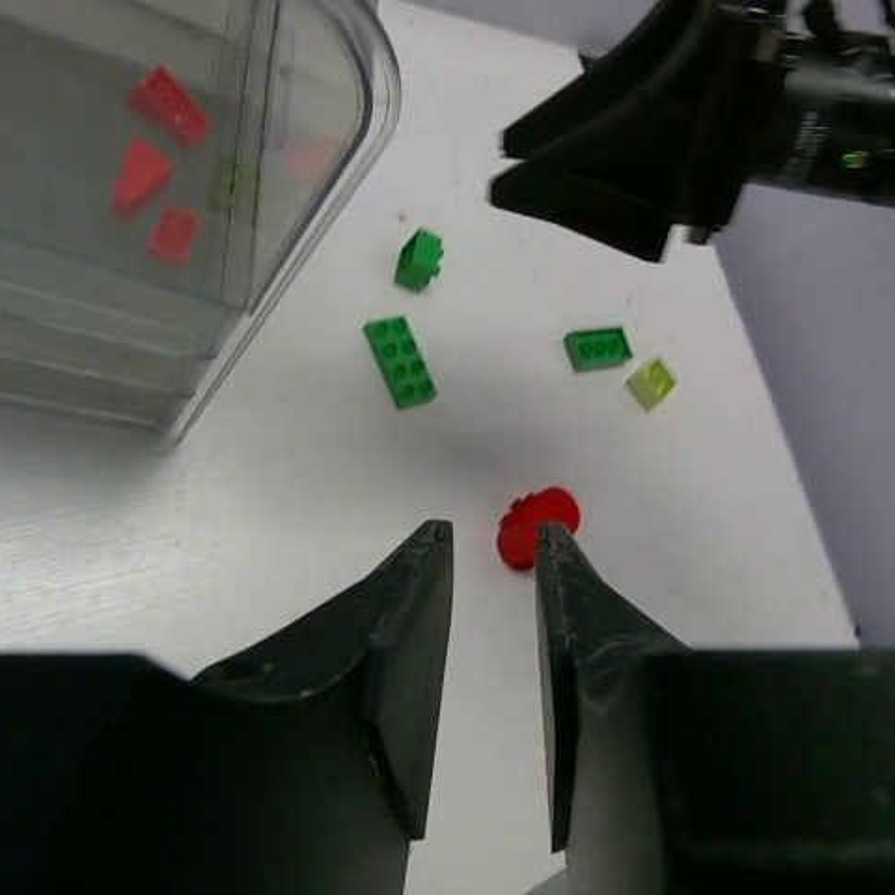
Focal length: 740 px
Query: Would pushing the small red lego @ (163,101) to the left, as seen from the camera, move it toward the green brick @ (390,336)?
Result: No
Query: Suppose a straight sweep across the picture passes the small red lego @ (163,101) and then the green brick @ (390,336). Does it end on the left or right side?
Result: Right
